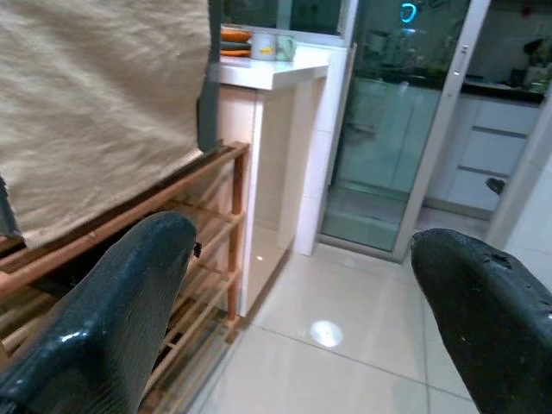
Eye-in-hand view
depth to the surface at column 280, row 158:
98.0 centimeters
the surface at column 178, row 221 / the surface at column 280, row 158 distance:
89.8 centimeters
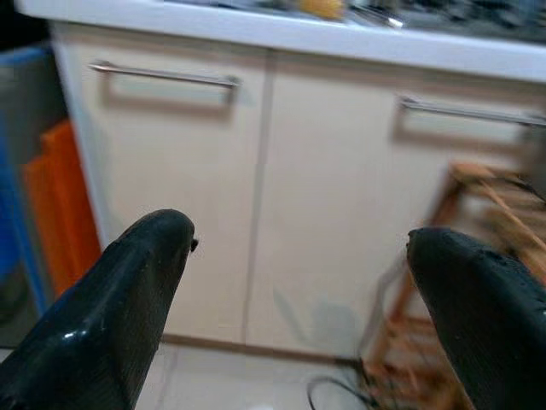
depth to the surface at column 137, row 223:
8.7 centimeters
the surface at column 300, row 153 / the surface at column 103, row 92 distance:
31.0 centimeters
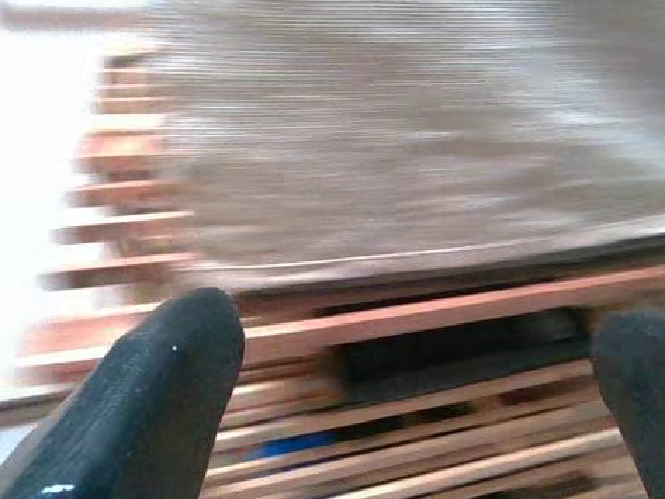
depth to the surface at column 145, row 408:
6.7 centimeters
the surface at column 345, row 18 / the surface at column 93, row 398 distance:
19.2 centimeters
